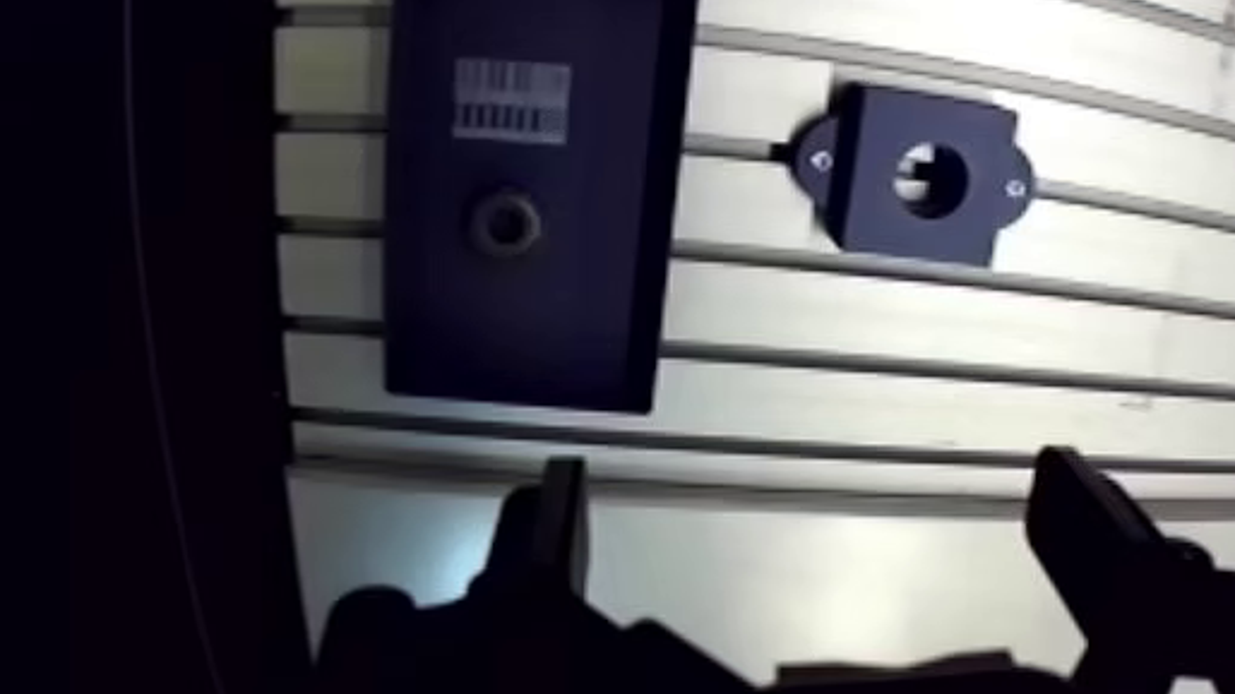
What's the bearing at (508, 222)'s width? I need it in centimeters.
About 3.2 cm.
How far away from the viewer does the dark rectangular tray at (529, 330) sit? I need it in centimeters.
About 43.1 cm.
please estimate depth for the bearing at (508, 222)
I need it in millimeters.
About 408 mm.
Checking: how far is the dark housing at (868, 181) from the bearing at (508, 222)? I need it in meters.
About 0.161 m.
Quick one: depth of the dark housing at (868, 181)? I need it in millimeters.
About 390 mm.
